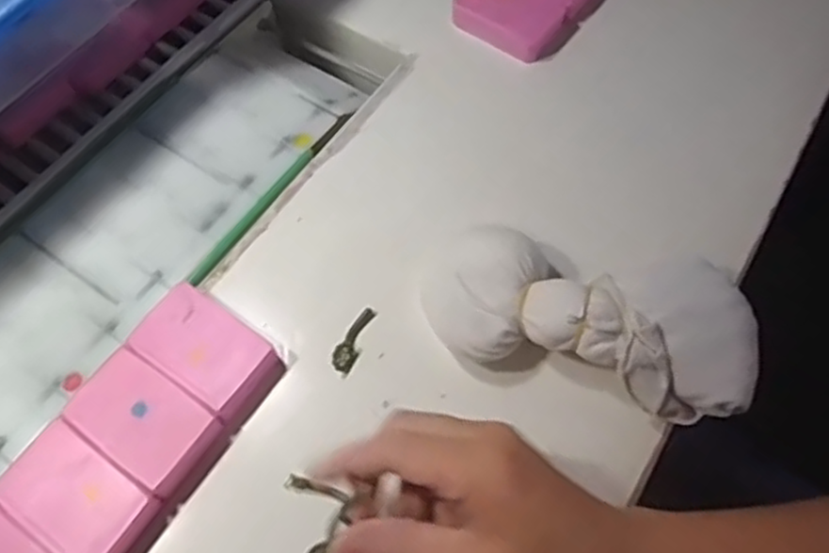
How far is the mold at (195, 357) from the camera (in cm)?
39.2
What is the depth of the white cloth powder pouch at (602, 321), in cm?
38.0
